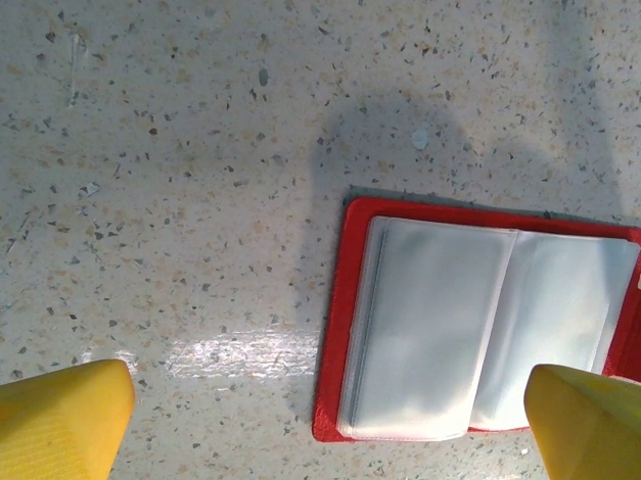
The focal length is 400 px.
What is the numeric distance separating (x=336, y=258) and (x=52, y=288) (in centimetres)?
10.1

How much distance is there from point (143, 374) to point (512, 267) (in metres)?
0.154

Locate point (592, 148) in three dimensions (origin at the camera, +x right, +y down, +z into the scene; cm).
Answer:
(12.2, -4.1, 17.6)

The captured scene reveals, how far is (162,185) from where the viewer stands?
13.6cm

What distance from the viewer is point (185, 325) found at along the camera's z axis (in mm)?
149

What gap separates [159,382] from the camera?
152mm

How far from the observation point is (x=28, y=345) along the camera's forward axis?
0.138 metres

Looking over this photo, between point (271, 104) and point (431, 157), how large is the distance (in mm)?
66

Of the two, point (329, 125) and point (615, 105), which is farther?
point (615, 105)

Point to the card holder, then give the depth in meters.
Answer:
[435, 321], 0.163 meters

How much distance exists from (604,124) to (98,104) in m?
0.203

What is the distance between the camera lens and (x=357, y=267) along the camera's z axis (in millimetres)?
158

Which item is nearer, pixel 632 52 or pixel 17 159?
pixel 17 159

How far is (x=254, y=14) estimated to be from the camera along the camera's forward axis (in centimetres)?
13.1

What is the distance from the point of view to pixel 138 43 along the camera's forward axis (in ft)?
0.411

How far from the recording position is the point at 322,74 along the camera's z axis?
5.55 inches

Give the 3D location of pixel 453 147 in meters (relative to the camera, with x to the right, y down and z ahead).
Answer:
(0.053, -0.037, 0.159)

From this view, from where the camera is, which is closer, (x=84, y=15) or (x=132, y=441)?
(x=84, y=15)
